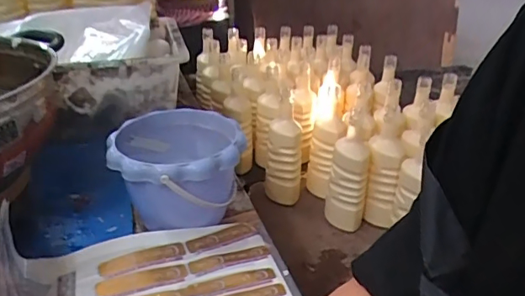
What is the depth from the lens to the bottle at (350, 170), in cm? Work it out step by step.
Edges: (359, 109), (340, 229)
Actual size parallel to the image plane ≈ 26.2 cm
Size in pixels = √((359 - 340)² + (229 - 109)²) = 121 px
Focal length ≈ 500 px
Distance from the camera = focal length · actual size / size in pixels = 500 · 26.2 / 121 = 108.3 cm
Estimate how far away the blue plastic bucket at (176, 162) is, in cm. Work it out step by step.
Edges: (106, 145), (247, 145)
Actual size parallel to the image plane ≈ 17.3 cm
Size in pixels = 247 - 106 = 141 px
Distance from the camera = focal length · actual size / size in pixels = 500 · 17.3 / 141 = 61.3 cm
